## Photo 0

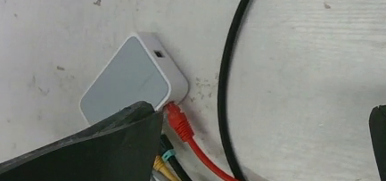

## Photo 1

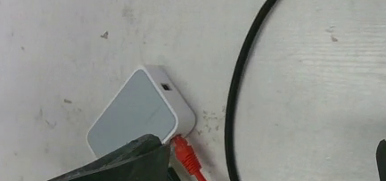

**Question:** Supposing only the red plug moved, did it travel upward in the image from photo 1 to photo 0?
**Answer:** yes

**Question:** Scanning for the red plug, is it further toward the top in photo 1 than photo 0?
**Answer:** no

